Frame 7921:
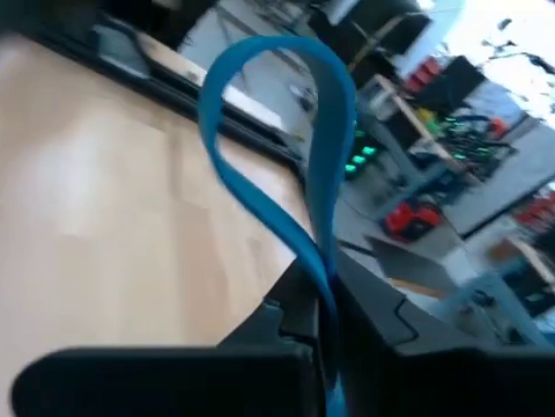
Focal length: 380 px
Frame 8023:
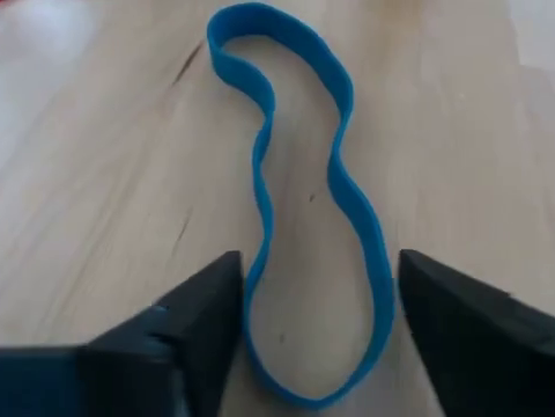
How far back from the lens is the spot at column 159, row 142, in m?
0.13 m
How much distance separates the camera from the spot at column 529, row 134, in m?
0.15 m
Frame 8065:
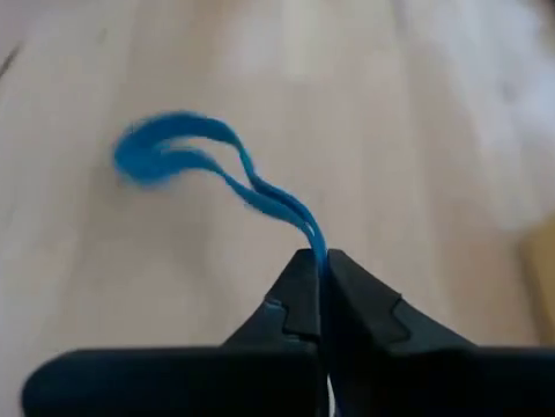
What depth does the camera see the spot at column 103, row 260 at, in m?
0.16 m
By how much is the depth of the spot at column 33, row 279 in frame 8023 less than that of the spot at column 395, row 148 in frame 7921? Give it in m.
3.36 m
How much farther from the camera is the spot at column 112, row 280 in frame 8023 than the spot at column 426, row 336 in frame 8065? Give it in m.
0.05 m
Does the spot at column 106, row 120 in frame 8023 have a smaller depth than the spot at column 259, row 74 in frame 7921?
yes
